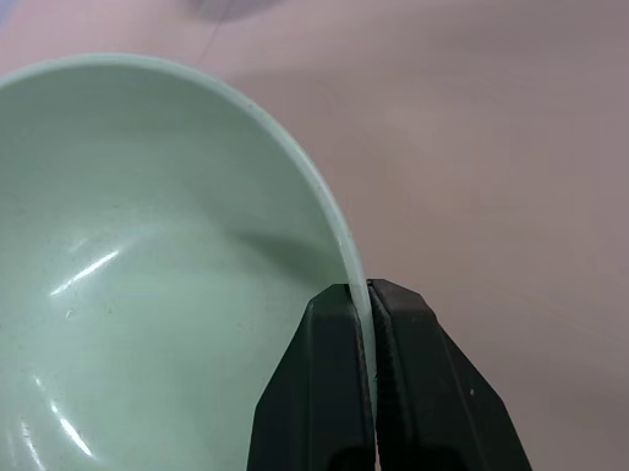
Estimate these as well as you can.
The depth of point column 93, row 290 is 14 cm.
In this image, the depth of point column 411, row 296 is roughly 8 cm.
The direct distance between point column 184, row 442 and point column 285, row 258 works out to 6 cm.
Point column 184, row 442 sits 13 cm from the camera.
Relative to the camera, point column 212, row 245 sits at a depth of 13 cm.
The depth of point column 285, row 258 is 12 cm.
